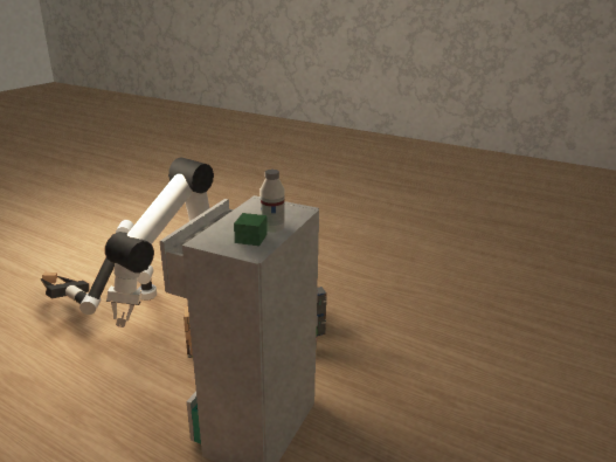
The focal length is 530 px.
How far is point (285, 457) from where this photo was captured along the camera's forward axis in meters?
1.352

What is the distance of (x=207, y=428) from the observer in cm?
129.5

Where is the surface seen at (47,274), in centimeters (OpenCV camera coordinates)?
(-95.4, 15.9, 192.9)

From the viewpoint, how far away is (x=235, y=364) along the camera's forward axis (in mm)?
1161

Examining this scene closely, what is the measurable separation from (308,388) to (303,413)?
0.068 meters

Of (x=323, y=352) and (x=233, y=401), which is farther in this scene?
(x=323, y=352)

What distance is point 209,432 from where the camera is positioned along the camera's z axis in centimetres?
129.7

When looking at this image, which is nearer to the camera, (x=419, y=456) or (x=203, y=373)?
(x=203, y=373)

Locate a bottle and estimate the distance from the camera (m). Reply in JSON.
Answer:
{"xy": [272, 201], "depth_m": 1.117}

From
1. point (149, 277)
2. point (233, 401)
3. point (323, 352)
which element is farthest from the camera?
point (149, 277)

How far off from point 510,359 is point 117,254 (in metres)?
1.245

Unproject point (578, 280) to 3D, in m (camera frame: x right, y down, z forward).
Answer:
(1.070, 0.194, 2.154)

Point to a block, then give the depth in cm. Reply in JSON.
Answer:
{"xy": [250, 229], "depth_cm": 107.7}

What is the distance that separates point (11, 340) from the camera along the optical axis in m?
1.743

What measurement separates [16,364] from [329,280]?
1.120 m

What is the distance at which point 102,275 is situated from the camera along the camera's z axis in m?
1.776

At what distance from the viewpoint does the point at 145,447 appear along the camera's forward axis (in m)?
1.370

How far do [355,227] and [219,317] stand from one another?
1505mm

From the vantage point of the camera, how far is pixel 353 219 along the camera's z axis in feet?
8.665
